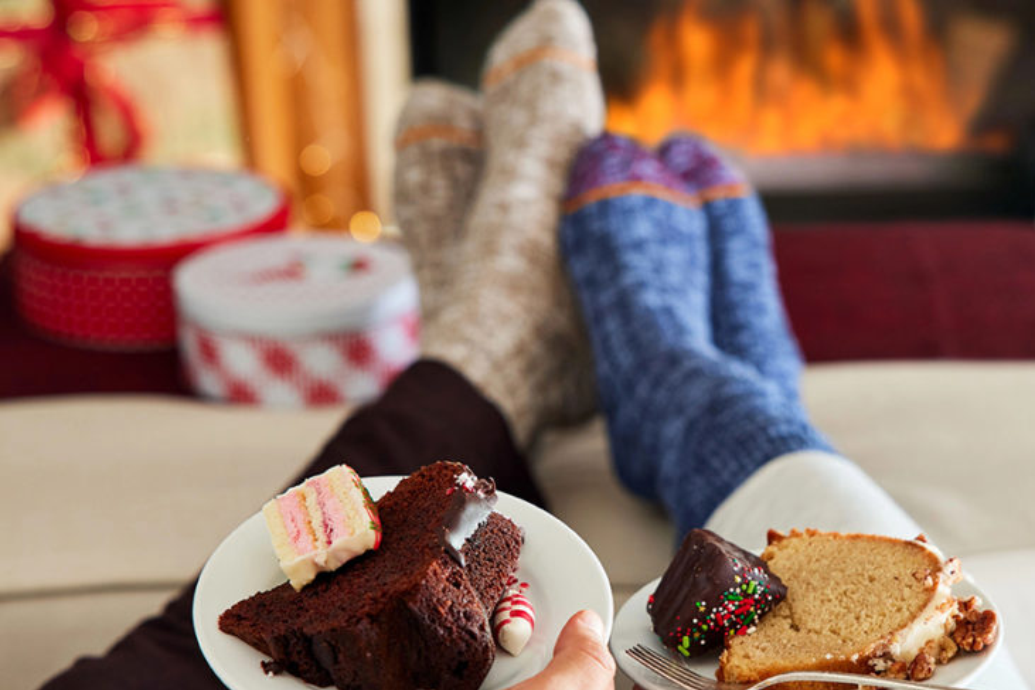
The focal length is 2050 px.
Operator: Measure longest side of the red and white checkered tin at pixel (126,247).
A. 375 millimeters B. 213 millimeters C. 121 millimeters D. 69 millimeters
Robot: B
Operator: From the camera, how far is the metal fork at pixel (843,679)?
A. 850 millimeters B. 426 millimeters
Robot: A
